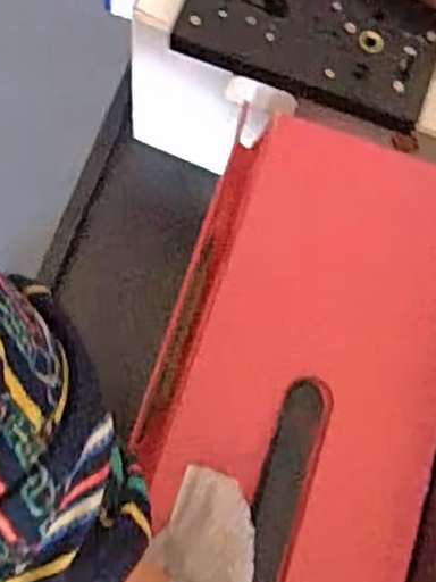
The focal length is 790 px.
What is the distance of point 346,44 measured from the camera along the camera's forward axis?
519 millimetres

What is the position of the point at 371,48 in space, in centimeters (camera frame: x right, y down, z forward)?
(10.4, -16.4, 52.1)

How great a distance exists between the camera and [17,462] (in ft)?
0.928

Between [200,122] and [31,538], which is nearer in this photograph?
[31,538]

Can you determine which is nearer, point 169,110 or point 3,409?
point 3,409

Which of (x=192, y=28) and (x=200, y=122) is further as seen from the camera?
(x=200, y=122)

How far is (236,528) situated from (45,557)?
13.8cm

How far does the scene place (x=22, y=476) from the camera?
287 millimetres

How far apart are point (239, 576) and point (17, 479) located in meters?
0.173

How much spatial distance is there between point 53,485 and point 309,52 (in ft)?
1.109

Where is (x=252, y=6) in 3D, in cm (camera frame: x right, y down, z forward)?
(2.4, -19.4, 52.3)

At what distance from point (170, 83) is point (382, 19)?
0.254 meters

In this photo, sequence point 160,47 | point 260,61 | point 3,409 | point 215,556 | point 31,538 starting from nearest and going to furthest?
point 3,409, point 31,538, point 215,556, point 260,61, point 160,47

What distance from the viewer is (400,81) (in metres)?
0.516

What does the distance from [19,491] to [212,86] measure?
512 mm

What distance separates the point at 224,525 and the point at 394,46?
1.057 feet

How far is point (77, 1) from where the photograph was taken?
4.604ft

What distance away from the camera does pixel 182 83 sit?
725 mm

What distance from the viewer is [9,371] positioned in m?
0.262

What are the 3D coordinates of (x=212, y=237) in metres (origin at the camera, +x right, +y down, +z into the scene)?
(-0.003, -0.035, 0.507)

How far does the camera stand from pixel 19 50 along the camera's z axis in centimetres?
137.5

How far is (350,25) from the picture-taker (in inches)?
20.53

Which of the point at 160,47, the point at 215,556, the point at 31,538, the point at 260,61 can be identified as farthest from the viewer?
the point at 160,47
